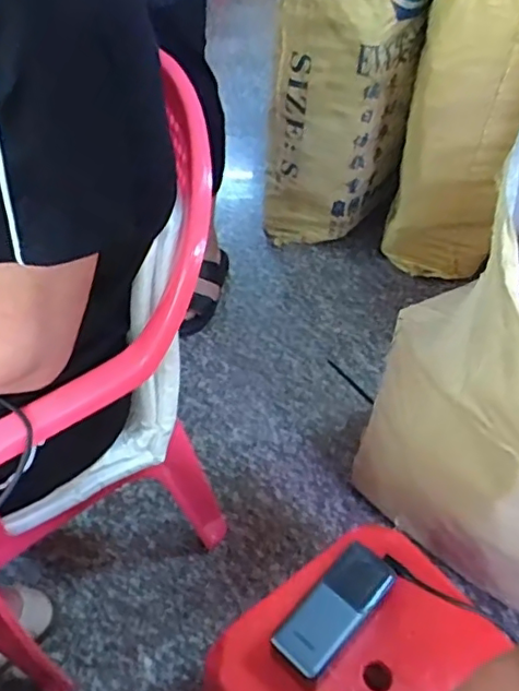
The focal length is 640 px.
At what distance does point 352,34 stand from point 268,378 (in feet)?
1.986

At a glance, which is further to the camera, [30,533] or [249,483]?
[249,483]

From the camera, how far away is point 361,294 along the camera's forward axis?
4.261 ft

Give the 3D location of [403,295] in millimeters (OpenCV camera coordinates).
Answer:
(287, -101, 1305)

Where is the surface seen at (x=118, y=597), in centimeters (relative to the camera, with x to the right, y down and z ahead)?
(-20.3, 36.0, 92.0)

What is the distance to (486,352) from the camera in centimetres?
54.8

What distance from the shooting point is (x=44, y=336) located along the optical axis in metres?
0.482

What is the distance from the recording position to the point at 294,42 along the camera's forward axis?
1142 mm

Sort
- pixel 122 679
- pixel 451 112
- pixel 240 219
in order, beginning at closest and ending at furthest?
pixel 122 679 < pixel 451 112 < pixel 240 219

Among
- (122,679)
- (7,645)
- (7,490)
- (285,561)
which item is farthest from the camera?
(285,561)

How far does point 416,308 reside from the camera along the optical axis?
76.9 cm

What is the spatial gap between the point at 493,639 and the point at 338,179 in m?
0.903

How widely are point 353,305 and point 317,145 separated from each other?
31.7 cm

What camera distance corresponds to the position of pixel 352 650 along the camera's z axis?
61.3cm

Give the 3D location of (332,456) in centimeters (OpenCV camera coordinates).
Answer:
(11.8, 18.2, 106.6)

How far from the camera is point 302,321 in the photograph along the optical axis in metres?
1.255

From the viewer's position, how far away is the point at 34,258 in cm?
42.4

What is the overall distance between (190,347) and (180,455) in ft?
1.351

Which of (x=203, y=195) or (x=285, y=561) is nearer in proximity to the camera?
(x=203, y=195)

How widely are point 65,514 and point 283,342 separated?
630 mm

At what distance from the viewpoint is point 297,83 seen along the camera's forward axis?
1175 millimetres

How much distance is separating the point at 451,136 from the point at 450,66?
11.4cm

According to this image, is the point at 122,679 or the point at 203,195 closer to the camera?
the point at 203,195
